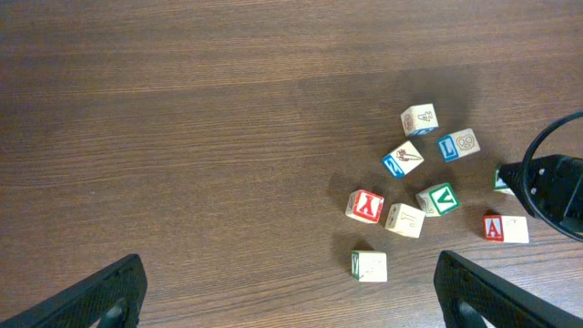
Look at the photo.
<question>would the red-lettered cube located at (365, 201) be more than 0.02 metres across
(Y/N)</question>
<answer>Y</answer>
